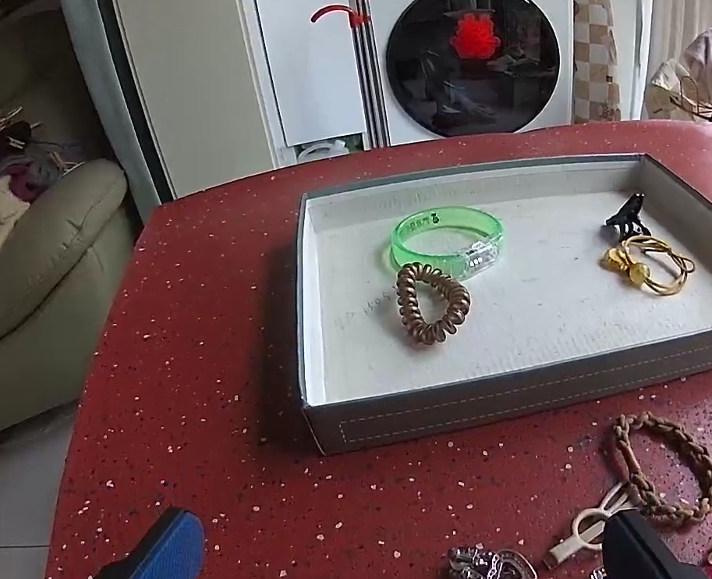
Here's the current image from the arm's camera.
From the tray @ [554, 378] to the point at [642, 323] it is 92 mm.
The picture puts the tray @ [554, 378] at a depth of 189 mm.
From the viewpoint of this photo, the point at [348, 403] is 187 mm away.
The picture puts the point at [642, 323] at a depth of 236 mm.
